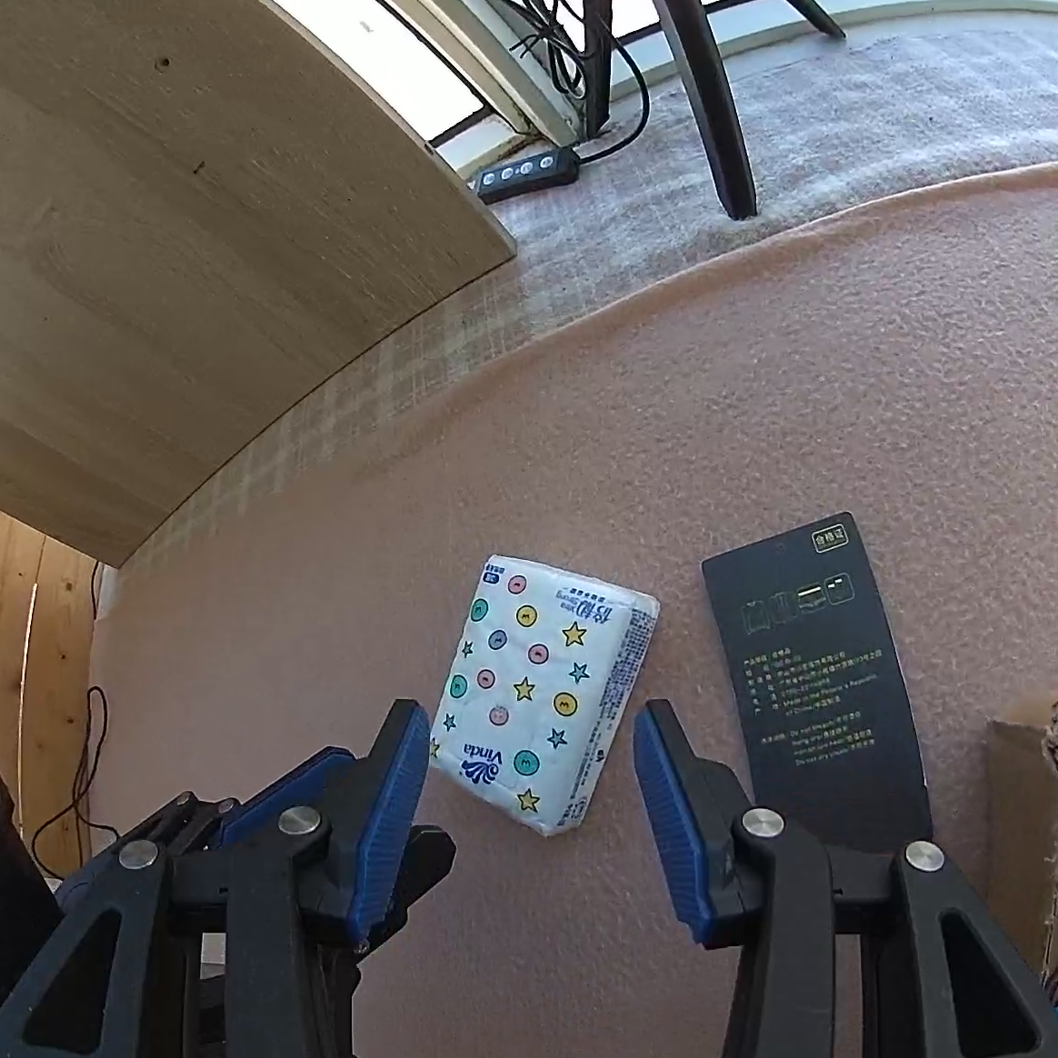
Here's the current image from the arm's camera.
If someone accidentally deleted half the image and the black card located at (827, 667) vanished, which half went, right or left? Right.
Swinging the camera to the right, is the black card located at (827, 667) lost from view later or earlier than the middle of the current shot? Later.
